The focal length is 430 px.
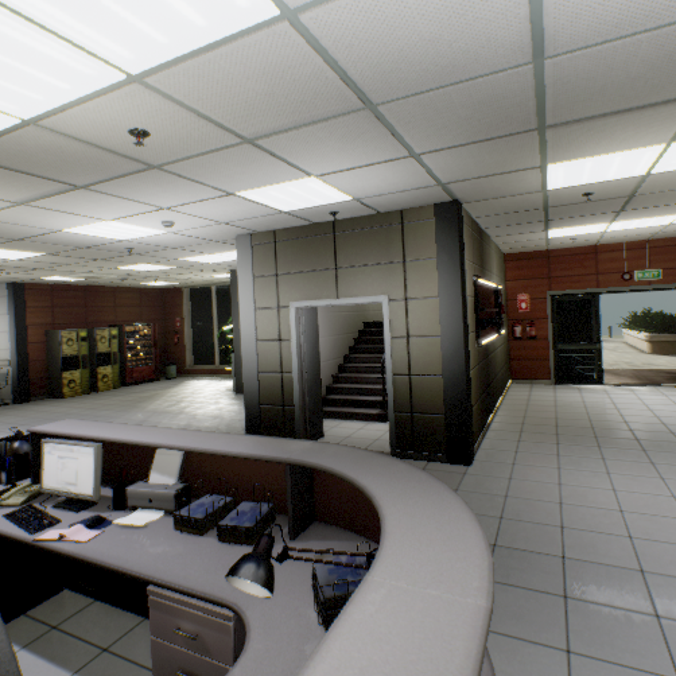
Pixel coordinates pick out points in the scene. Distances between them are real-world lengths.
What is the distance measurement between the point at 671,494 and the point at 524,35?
4467 millimetres

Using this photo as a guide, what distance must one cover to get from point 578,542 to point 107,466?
3.76 m

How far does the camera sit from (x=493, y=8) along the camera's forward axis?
1.87 metres

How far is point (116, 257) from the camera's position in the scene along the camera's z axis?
843 cm

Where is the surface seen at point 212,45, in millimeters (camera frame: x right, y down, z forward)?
(-622, -1455, 2067)

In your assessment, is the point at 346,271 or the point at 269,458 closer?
the point at 269,458

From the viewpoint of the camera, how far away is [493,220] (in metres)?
6.54

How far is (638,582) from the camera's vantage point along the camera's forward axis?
119 inches

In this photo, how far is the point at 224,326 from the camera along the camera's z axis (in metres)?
14.0

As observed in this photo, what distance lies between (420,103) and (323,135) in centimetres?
78

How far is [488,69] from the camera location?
7.76 feet

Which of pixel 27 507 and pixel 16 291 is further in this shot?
pixel 16 291

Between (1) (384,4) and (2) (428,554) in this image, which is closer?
(2) (428,554)

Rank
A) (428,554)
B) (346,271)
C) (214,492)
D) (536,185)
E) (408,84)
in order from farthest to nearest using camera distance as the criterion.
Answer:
1. (346,271)
2. (536,185)
3. (214,492)
4. (408,84)
5. (428,554)

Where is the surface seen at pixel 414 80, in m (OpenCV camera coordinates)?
(0.45, -1.52, 2.44)

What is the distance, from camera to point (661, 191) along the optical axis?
5.32 meters

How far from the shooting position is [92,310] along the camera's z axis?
13660 millimetres

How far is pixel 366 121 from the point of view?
2.96m

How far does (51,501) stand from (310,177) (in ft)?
11.0

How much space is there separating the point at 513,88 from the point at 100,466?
138 inches

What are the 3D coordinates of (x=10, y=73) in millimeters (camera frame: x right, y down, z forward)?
(-1719, -1394, 2209)

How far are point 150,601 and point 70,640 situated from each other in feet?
4.01

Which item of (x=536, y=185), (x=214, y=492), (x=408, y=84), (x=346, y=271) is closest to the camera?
(x=408, y=84)
